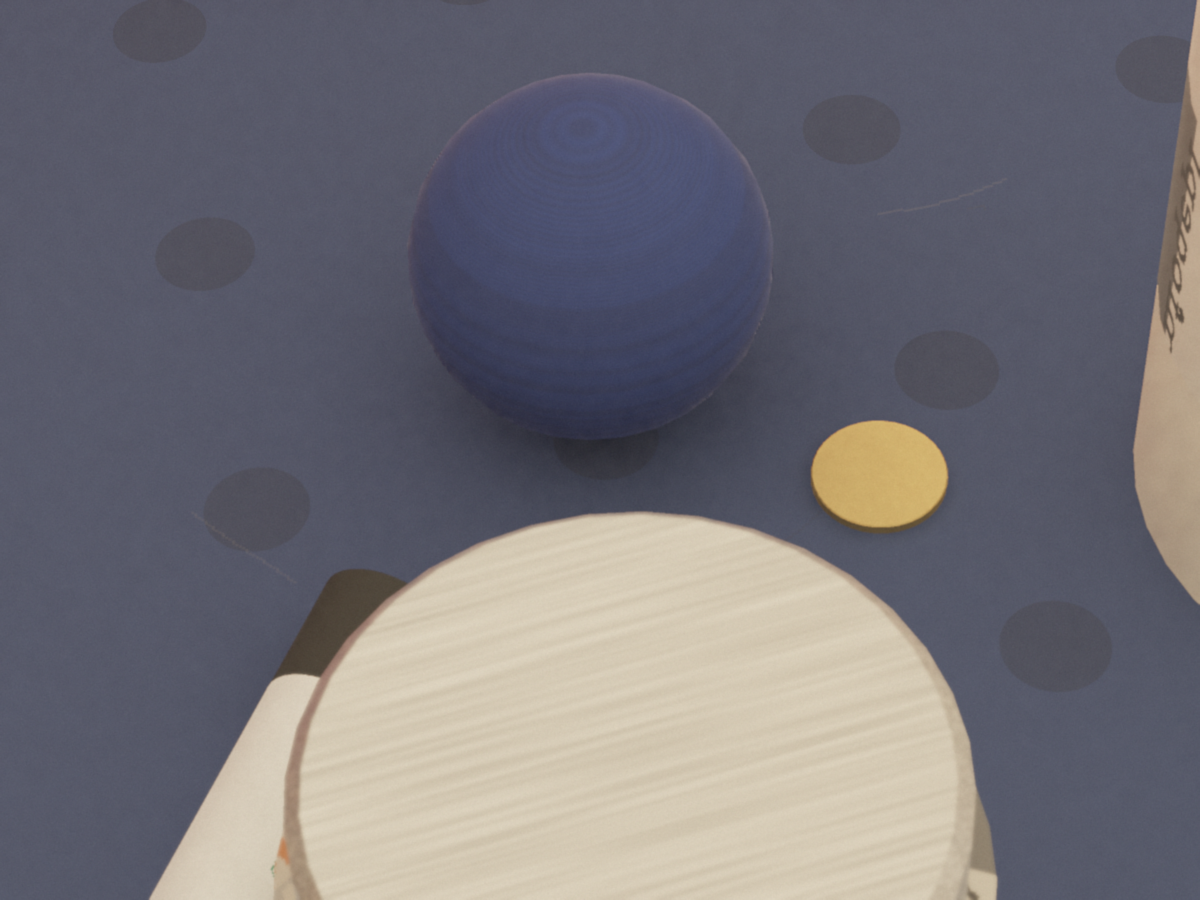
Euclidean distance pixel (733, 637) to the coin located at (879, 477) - 5.8 inches
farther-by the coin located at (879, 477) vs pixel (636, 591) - 5.5 inches
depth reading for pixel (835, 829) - 13.2 inches
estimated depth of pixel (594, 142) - 18.4 inches
